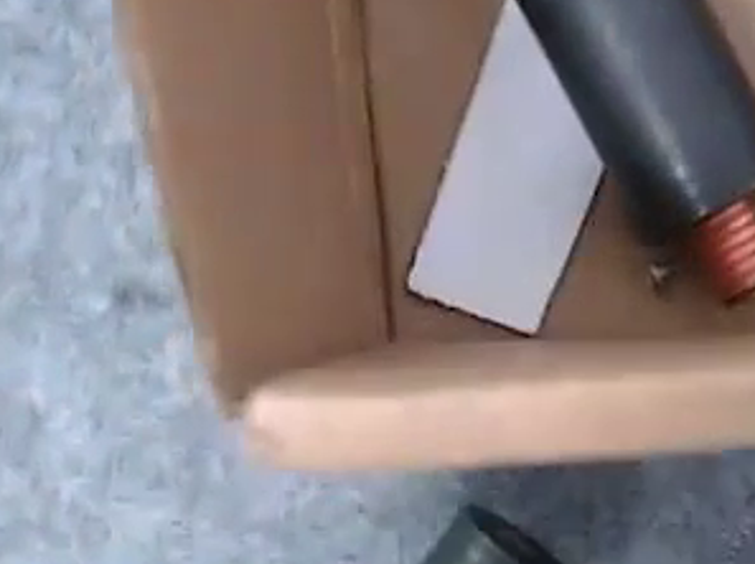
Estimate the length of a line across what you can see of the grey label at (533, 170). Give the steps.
Actual size: about 1.8 cm
Endpoints: (456, 144), (595, 192)
Size in pixels = sqrt((595 - 456)^2 + (192 - 144)^2) = 147 px
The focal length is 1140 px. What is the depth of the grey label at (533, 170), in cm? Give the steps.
Distance = focal length * actual size / size in pixels = 1140 * 1.8 / 147 = 14.0 cm
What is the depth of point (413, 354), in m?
0.122
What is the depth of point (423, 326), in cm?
14.3
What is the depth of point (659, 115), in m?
0.124
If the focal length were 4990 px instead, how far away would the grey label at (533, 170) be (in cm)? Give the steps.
Distance = focal length * actual size / size in pixels = 4990 * 1.8 / 147 = 61.1 cm
